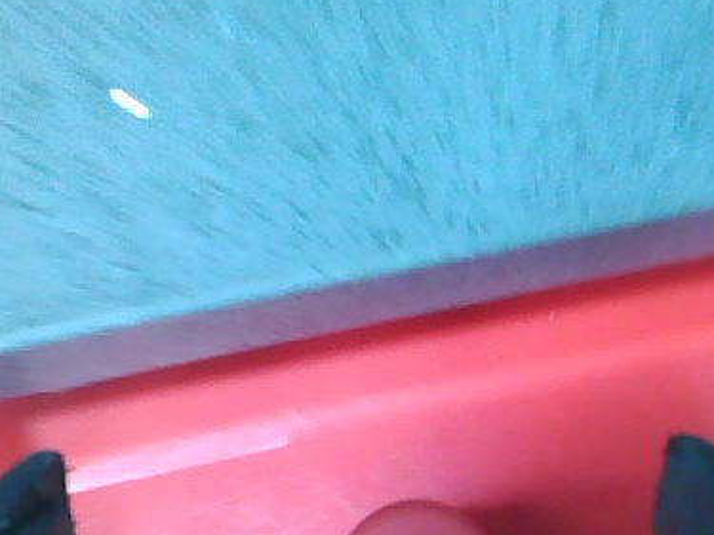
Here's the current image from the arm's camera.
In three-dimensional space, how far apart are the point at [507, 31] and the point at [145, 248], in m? 0.096
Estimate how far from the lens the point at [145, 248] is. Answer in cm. 20.8
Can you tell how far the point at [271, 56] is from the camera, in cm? 21.9
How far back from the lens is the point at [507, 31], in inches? 8.6
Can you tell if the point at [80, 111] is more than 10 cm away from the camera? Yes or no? yes
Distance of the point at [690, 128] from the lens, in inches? 8.2
